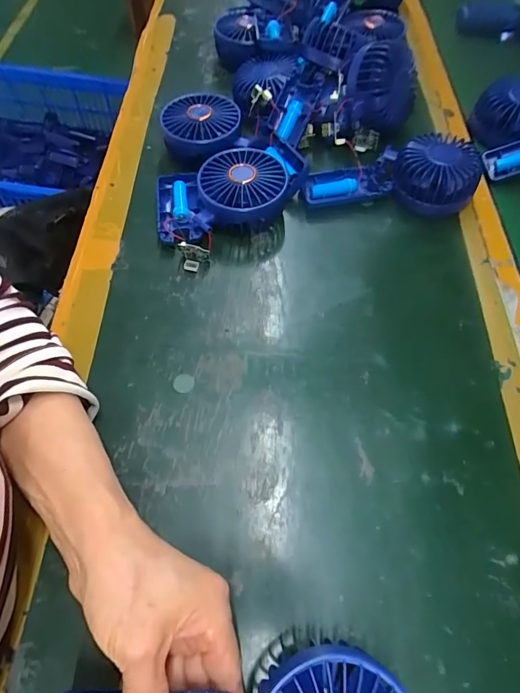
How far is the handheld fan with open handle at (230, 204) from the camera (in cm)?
39.6
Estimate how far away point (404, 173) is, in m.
0.387
